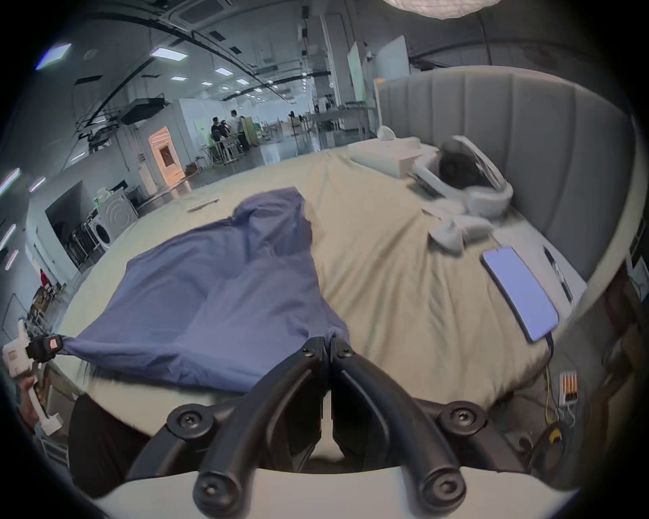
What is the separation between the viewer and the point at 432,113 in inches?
18.09

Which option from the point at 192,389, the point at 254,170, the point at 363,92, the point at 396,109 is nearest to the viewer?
the point at 192,389

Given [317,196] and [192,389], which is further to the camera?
[317,196]

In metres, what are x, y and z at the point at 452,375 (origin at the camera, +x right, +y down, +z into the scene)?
(0.126, 0.113, 0.139)

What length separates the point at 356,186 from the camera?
489 mm

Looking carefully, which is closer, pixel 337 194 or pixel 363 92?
pixel 337 194

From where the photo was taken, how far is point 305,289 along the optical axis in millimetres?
247

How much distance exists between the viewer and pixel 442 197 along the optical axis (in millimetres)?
381

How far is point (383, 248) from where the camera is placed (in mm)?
291

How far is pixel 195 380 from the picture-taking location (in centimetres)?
15.3

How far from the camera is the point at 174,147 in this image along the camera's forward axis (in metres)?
4.690

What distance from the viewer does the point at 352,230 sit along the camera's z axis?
0.342 m

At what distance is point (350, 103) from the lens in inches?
106.73

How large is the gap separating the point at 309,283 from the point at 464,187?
47.9 cm

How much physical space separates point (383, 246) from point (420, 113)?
0.623 meters

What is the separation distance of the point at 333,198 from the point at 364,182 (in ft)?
0.402

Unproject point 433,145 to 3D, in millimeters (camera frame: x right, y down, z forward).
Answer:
(387, -408, 536)

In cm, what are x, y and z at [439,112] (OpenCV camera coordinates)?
(37.0, -47.6, 42.4)

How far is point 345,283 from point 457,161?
443 millimetres

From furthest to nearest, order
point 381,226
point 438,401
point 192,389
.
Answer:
point 381,226, point 192,389, point 438,401

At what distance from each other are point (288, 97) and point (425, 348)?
280.18 inches

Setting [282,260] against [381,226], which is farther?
[381,226]

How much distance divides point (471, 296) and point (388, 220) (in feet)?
0.668
